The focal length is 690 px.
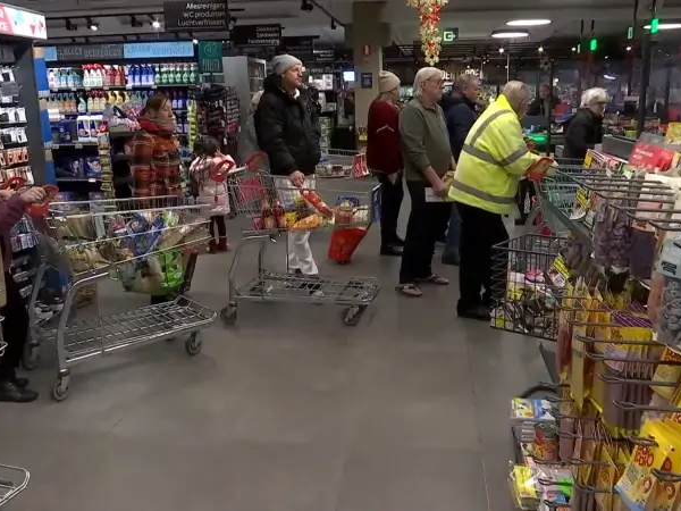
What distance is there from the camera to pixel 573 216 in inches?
101

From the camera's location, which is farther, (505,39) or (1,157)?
(505,39)

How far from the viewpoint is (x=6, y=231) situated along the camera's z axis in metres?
3.70

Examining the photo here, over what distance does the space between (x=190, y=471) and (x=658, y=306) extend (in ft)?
7.60

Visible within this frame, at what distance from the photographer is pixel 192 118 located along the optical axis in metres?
9.17

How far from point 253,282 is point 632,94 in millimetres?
4216

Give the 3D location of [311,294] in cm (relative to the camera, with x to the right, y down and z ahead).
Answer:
(-22, 30, 532)

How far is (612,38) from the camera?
983cm

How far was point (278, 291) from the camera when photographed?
5.46m

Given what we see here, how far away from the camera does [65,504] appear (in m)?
2.90

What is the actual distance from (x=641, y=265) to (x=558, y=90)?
14847 millimetres

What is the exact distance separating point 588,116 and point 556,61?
6.70 metres

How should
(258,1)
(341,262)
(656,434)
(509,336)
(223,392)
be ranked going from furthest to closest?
(258,1) → (341,262) → (509,336) → (223,392) → (656,434)

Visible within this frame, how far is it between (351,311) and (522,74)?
17.7 m

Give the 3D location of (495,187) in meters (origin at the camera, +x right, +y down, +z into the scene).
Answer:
(0.99, -0.43, 4.40)

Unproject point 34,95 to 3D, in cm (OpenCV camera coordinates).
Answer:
(-243, -127, 551)

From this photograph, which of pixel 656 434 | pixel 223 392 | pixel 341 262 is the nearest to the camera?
pixel 656 434

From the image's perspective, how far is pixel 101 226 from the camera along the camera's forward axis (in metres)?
4.01

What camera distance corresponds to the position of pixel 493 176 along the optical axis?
14.4 ft

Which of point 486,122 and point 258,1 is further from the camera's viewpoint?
point 258,1

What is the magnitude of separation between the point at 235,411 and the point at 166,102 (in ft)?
8.70

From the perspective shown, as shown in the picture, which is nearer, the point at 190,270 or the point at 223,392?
the point at 223,392

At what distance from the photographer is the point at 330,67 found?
22.9 m
